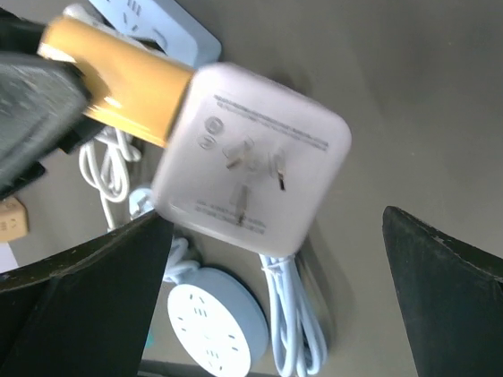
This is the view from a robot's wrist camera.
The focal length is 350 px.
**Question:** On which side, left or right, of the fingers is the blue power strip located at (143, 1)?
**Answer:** left

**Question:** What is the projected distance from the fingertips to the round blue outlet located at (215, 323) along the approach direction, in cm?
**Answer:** 0.9cm

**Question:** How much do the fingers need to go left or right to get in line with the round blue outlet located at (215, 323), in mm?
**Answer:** left 58mm

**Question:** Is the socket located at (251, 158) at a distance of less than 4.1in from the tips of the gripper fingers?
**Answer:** yep

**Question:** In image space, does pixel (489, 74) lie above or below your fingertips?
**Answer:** above

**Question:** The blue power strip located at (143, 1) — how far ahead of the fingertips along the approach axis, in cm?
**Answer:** 17.8cm

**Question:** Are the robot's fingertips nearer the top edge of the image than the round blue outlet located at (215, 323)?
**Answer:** yep

